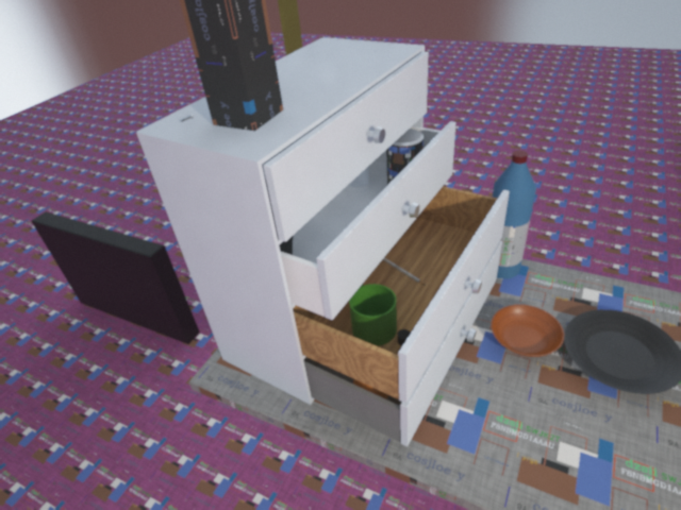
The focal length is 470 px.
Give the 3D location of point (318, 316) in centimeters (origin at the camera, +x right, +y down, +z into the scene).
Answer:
(-4.2, 11.7, 90.8)

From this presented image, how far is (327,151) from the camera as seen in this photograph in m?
0.695

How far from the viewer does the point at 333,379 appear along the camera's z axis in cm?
83.3

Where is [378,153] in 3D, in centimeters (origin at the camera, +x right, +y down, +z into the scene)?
(6.7, -18.0, 83.8)

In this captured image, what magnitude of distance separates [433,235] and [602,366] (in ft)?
1.397

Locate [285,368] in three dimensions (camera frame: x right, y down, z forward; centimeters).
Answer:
(-10.2, 21.1, 88.3)

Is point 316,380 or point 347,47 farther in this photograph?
point 347,47

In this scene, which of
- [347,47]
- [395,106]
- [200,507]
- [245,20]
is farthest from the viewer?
[200,507]

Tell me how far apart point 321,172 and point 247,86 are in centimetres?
15.7

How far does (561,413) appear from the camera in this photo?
85.7cm

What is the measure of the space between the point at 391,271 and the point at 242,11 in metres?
0.574

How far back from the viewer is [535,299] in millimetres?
1082

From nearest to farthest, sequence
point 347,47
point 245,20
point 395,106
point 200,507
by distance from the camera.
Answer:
point 245,20 → point 395,106 → point 347,47 → point 200,507

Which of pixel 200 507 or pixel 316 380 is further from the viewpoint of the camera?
pixel 200 507

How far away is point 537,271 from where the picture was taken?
115.2 cm

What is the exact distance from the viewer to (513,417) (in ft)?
2.824

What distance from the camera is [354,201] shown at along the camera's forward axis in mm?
972

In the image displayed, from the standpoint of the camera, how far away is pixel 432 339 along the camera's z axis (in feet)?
2.540

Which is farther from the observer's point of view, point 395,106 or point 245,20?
point 395,106

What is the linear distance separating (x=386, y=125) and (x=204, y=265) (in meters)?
0.401

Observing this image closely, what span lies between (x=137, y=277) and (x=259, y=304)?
48.06 inches

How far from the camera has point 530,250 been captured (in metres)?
2.278

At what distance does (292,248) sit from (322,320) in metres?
0.157
